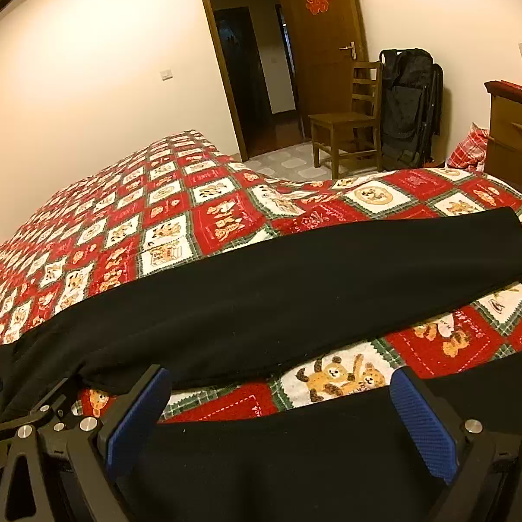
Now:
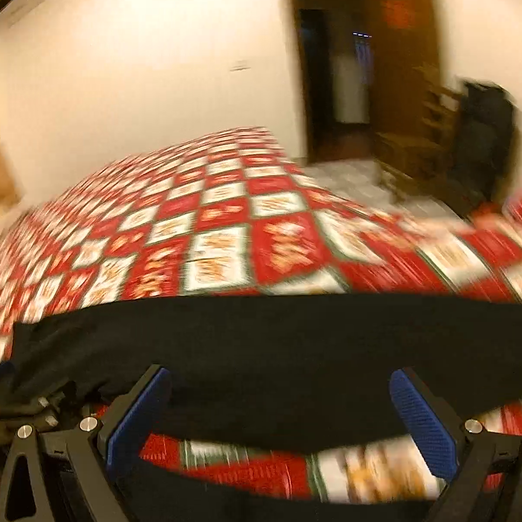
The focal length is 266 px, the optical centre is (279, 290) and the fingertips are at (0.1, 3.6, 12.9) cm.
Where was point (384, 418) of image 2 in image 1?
[334, 332]
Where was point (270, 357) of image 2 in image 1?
[220, 303]
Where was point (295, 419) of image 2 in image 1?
[249, 345]
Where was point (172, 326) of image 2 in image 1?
[135, 303]
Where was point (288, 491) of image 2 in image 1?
[256, 411]
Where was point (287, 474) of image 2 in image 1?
[253, 397]
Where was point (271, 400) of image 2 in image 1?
[226, 337]
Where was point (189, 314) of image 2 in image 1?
[148, 290]
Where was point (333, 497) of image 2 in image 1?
[297, 403]
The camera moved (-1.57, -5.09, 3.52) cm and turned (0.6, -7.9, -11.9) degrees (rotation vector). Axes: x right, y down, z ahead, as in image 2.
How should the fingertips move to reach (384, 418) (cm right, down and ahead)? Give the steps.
Same point in image 1: (334, 332)
Lens distortion: too large to triangulate
Estimated depth ≈ 16.5 cm
Right of the camera ≈ 7.6 cm
Down from the camera ≈ 9.2 cm
Offset = (right, down, depth) - fingertips = (7.6, 9.2, 16.5) - (0.1, 3.6, 12.9) = (7.5, 5.6, 3.6) cm
Between the fingers? no
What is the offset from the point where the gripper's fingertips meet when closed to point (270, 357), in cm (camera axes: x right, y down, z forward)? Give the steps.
Same point in image 1: (220, 303)
Lens distortion: small
Corrected for the turn = (220, 303) rotated by (-0.6, 7.9, 11.9) degrees = (256, 297)
Parallax in y = 297 - 357 = -60 px
Pixels from centre = 297 - 290 = 7 px
Depth = (focal length * move down - pixels from centre * move ahead) / parallax = (266 * (-5.09) - 7 * 3.52) / (-60) = (-1353.94 - 24.64) / (-60) = -1378.58 / (-60) = 23.0 cm
Right of the camera ≈ -0.8 cm
Down from the camera ≈ 6.0 cm
Offset = (right, down, depth) - fingertips = (-0.8, 6.0, 23.0) - (0.1, 3.6, 12.9) = (-0.9, 2.4, 10.1) cm
Between the fingers? no
